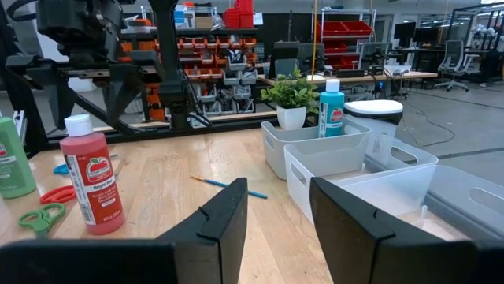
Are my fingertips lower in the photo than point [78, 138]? Yes
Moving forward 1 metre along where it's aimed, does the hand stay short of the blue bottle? No
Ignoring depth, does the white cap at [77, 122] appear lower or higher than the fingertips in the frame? Higher
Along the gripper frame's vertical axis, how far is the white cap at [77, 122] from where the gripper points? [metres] Down: 0.026 metres
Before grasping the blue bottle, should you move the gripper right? Yes
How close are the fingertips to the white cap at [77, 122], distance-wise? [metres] 0.303 metres
